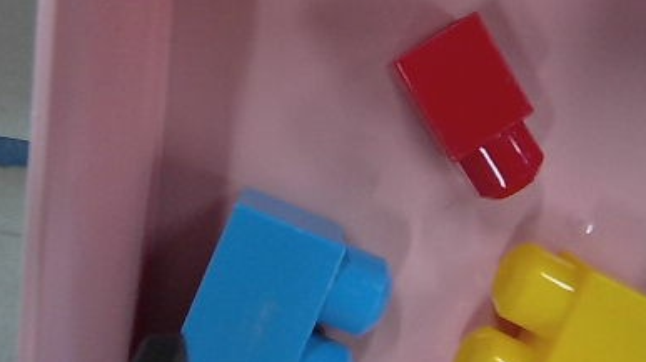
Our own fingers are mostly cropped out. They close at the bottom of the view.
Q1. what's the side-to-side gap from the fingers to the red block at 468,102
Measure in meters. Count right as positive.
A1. +0.021

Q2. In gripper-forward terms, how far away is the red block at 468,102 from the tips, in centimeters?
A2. 11.6

